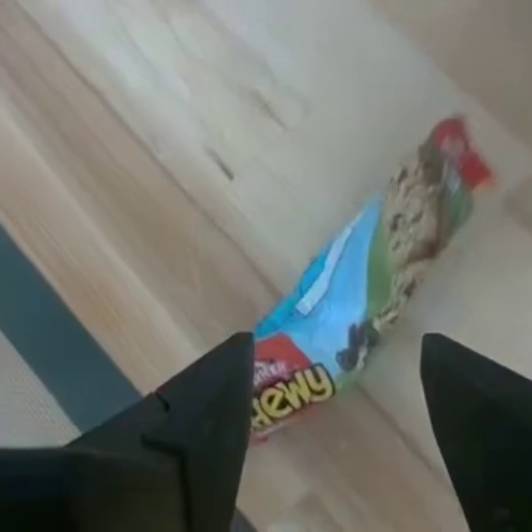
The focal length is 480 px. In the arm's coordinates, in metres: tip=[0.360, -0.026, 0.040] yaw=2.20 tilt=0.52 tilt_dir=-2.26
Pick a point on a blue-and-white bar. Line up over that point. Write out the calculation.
Blue-and-white bar: at (379, 288)
Where the gripper would land: (345, 347)
Offset right in the picture ≈ 0.010 m
Offset up in the picture ≈ 0.017 m
Picture right, in the arm's axes = (cos(yaw), sin(yaw)) = (cos(2.20), sin(2.20)) = (-0.589, 0.808)
Picture up, in the arm's axes = (-sin(yaw), cos(yaw)) = (-0.808, -0.589)
Move = offset right · picture right + offset up · picture up = 0.010 · (-0.589, 0.808) + 0.017 · (-0.808, -0.589) = (-0.020, -0.002) m
Goal = tip + move = (0.360, -0.026) + (-0.020, -0.002) = (0.340, -0.028) m
Length of the move = √((-0.020)² + (-0.002)²) = 0.02010 m
Lined up to begin with (within 0.02 m)? 0.02010 ≥ 0.02, so no
